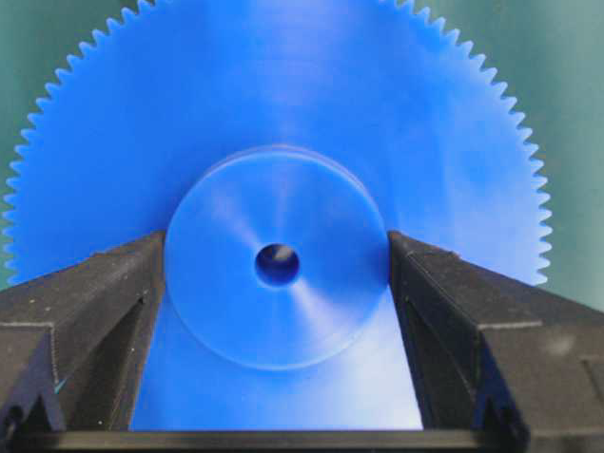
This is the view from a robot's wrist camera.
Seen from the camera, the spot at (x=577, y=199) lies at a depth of 23 centimeters.
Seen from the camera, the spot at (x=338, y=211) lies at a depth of 16 centimeters.
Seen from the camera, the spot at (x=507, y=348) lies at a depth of 9 centimeters.
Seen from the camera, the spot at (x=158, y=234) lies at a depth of 16 centimeters.
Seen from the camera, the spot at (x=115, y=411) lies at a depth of 13 centimeters.
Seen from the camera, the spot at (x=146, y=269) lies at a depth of 14 centimeters.
